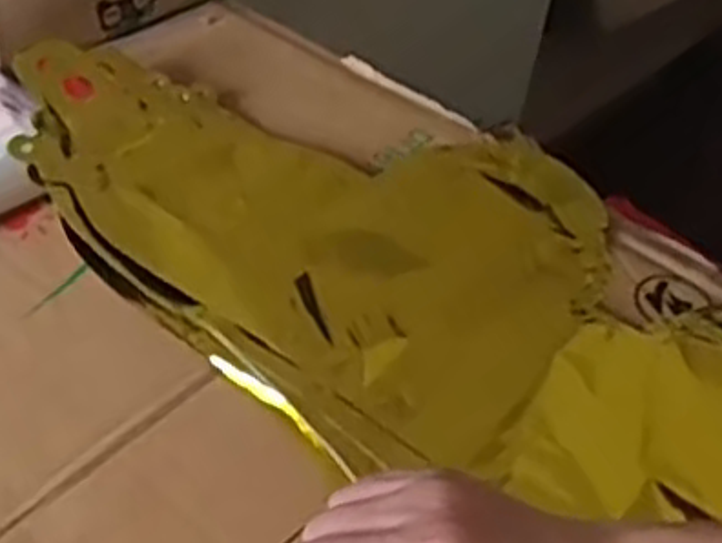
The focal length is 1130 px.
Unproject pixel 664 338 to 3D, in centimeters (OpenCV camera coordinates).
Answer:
(13.8, 3.0, 52.0)

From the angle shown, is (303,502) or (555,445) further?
(555,445)

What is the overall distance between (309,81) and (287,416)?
243 millimetres

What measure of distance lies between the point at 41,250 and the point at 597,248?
0.268 metres

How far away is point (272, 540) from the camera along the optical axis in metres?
0.418

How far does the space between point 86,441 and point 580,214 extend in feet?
0.890

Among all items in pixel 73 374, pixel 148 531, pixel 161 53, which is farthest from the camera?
pixel 161 53

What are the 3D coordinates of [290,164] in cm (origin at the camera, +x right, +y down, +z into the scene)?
(-3.6, -5.4, 56.9)

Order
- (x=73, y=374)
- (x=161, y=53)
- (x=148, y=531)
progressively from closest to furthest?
(x=148, y=531) < (x=73, y=374) < (x=161, y=53)

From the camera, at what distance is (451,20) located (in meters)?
1.780

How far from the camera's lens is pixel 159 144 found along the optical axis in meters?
0.552

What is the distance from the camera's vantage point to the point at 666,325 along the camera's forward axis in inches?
20.85

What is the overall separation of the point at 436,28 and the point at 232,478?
146.1 cm

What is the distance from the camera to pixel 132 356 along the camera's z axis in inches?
18.57

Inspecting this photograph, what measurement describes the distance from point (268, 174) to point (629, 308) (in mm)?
186

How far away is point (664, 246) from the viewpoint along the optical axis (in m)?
0.572

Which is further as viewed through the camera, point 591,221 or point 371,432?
point 591,221

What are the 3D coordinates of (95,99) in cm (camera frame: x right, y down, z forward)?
(-13.3, -8.6, 55.6)

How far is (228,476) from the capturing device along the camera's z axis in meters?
0.436

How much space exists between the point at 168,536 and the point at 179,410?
0.184 feet

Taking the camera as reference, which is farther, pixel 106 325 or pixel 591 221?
pixel 591 221

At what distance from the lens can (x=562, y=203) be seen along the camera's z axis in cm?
57.2

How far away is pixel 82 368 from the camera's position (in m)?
0.466
